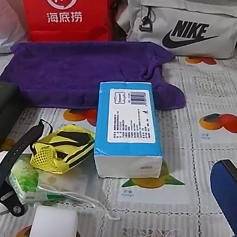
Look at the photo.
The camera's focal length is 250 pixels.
1. Give the 3D distance separating the blue tissue pack at (x=128, y=125) and the green tissue pack at (x=24, y=177).
A: 16 centimetres
B: 31 centimetres
A
2. Depth to the blue tissue pack at (x=128, y=125), please.
A: 18 centimetres
B: 35 centimetres
C: 129 centimetres
D: 67 centimetres
B
3. Which is closer to the camera if you compare the point at (x=191, y=61) and the point at (x=127, y=233)?
A: the point at (x=127, y=233)
B: the point at (x=191, y=61)
A
4. Work out how far the point at (x=131, y=85) is from the camera's viewpoint.
A: 42 centimetres
B: 164 centimetres
C: 83 centimetres
A
5. How far is the point at (x=153, y=81) away from the point at (x=191, y=61)?
A: 37 centimetres
B: 17 centimetres
B
6. I'm trying to figure out how much farther back the point at (x=211, y=15) is than the point at (x=90, y=233). Any idea?
A: 26 centimetres
B: 39 centimetres
C: 60 centimetres
A
7. If I'm looking through this camera, how far away is the green tissue pack at (x=24, y=177)?
A: 53 centimetres
B: 16 centimetres
C: 29 centimetres
C
8. Can you tell me which is farther away, the point at (x=165, y=44) or the point at (x=153, y=81)?
A: the point at (x=165, y=44)
B: the point at (x=153, y=81)
A
